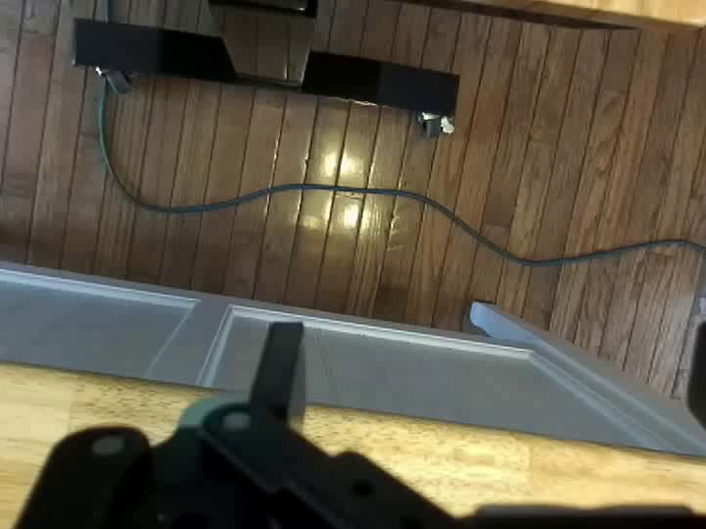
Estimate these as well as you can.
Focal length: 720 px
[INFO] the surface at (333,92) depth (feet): 4.0
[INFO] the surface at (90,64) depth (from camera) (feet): 3.8
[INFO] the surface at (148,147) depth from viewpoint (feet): 4.3
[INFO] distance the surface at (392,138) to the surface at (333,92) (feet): 0.7
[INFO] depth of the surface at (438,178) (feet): 4.6
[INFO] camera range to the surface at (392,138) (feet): 4.5
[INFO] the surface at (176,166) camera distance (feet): 4.4
